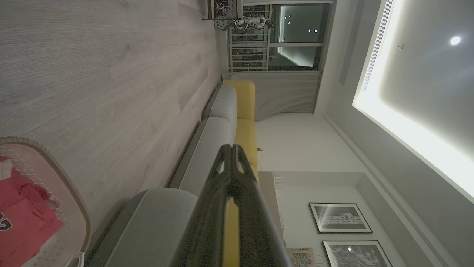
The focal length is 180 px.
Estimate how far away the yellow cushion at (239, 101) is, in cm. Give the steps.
Physical span ~ 64.3 cm
Endpoints: (239, 80), (239, 118)
Span in pixels = 118 - 80 = 38 px
Depth = focal length * physical span / span in pixels = 180 * 64.3 / 38 = 304.6 cm
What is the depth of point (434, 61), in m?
2.055
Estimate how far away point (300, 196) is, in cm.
244.6
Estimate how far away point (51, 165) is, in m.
0.317
